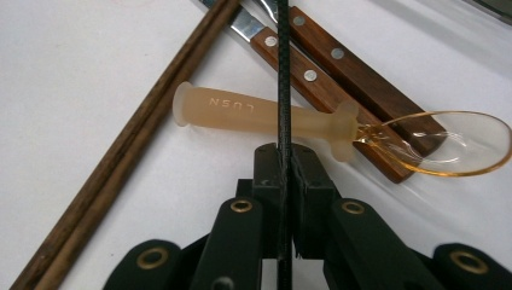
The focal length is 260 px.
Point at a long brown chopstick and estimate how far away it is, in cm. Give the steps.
Location: (50, 262)
Endpoints: (116, 138), (140, 156)
Span in pixels = sqrt((140 - 116)**2 + (156 - 138)**2) = 30 px
Physical span ~ 1.4 cm
Distance from the camera = focal length * physical span / span in pixels = 260 * 1.4 / 30 = 12.1 cm
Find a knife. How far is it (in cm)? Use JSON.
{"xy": [313, 83], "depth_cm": 12.3}
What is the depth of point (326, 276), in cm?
7.2
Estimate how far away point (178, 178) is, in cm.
12.2
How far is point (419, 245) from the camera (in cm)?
10.9
